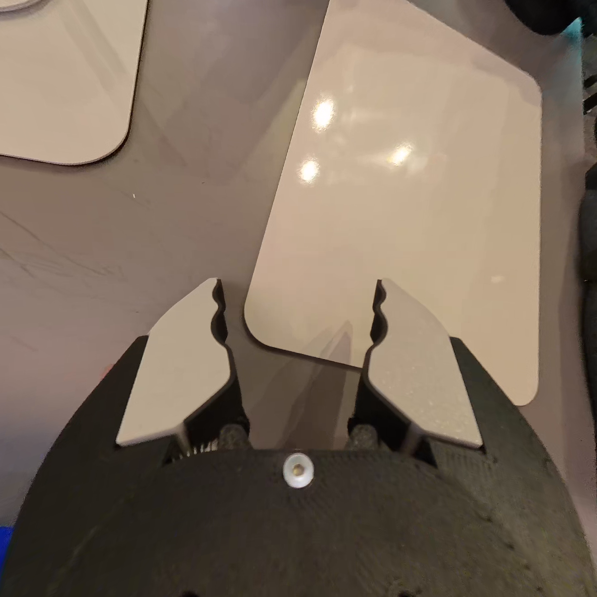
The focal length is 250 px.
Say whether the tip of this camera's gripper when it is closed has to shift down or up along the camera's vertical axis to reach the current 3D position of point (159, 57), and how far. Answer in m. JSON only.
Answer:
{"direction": "up", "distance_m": 0.139}

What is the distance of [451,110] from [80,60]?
0.880 ft

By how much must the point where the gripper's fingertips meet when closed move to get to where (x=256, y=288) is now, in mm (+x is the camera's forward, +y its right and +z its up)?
(6, -26, -4)

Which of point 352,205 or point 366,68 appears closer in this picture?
point 352,205

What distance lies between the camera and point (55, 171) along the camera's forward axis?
0.131 m

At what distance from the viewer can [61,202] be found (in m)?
0.129

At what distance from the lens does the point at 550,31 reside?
27.5 centimetres

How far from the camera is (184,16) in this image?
16.5 centimetres

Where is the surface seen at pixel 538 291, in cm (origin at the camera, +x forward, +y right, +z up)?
(21.2, 20.2, 0.6)

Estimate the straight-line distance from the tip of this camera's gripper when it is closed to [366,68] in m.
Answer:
0.189

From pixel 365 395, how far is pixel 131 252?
0.136m

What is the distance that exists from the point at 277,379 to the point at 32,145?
176 mm

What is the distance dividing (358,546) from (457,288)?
191 mm

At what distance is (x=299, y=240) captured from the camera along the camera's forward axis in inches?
6.35

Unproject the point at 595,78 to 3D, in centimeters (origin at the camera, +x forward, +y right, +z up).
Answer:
(152.7, 181.0, 134.3)

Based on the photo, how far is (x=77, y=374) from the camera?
0.392 ft

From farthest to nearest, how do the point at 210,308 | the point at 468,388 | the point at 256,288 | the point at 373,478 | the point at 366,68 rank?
the point at 366,68
the point at 256,288
the point at 210,308
the point at 468,388
the point at 373,478

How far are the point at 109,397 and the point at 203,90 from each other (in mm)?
185

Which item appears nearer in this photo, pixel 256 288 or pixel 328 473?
pixel 328 473

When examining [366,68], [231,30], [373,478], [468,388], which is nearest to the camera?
[373,478]

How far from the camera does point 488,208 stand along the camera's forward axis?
0.693 feet

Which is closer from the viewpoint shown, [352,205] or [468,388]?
[468,388]

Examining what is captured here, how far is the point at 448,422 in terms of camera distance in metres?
0.061

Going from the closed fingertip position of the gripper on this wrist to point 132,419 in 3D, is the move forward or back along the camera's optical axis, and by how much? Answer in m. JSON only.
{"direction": "back", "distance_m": 0.081}

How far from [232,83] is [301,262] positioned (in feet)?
0.424

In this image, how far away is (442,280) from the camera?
0.187 metres

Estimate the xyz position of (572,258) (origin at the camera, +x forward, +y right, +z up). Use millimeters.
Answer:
(231, 253, 37)
